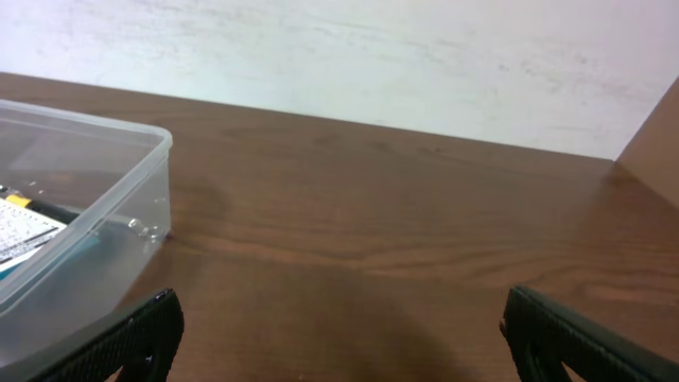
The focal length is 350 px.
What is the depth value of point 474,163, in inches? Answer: about 20.8 in
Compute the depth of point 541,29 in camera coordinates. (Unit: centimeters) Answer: about 50.5 cm
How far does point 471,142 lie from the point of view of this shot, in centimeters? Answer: about 59.3 cm
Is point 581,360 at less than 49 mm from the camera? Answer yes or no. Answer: no
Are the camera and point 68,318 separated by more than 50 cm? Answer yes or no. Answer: no
